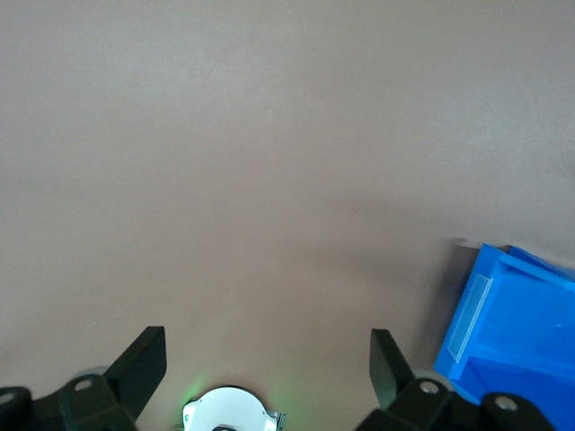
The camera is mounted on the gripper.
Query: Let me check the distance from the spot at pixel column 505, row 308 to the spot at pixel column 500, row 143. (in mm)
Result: 286 millimeters
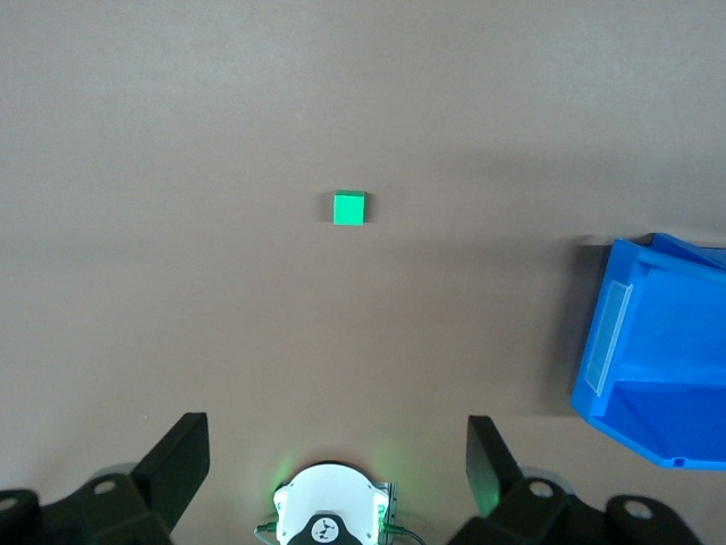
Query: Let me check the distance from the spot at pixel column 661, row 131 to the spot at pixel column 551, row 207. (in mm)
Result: 145 millimeters
